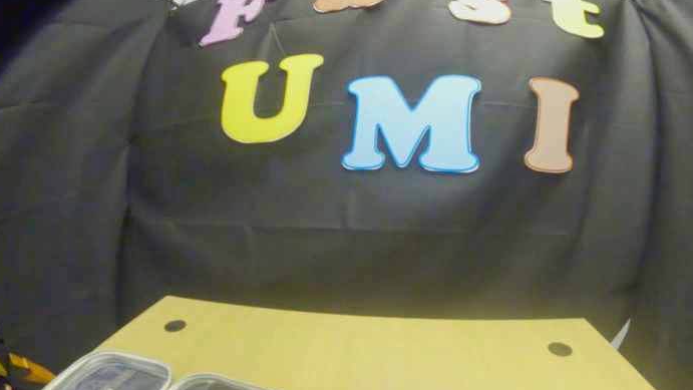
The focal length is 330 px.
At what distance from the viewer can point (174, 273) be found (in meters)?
0.97

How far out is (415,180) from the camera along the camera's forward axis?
0.82 metres

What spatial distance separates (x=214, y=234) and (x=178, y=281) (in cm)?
25.7

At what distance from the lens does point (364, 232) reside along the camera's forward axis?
2.770 ft

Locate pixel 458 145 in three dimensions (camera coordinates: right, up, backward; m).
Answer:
(0.282, 0.155, -0.792)

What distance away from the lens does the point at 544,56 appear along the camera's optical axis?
735mm

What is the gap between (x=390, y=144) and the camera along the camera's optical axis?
0.84 meters

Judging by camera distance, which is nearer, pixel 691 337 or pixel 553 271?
pixel 691 337

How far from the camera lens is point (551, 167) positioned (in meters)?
0.73

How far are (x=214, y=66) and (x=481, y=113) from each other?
35.22 inches

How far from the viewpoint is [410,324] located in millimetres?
650

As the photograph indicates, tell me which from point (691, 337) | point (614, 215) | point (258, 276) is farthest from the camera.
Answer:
point (258, 276)

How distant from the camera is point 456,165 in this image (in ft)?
2.60

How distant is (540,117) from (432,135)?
1.000ft

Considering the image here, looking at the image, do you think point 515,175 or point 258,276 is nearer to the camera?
point 515,175

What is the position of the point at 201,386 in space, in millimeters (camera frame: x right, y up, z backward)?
(-237, -287, -354)

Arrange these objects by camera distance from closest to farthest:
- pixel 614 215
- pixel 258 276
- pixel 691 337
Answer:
pixel 691 337 < pixel 614 215 < pixel 258 276

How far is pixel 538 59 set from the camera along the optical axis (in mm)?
740

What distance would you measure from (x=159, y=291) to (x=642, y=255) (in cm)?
159.0

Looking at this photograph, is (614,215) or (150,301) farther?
(150,301)

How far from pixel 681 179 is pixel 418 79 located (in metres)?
0.79

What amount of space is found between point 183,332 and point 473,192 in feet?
2.67

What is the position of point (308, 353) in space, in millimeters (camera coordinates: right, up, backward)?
(-87, -332, -538)
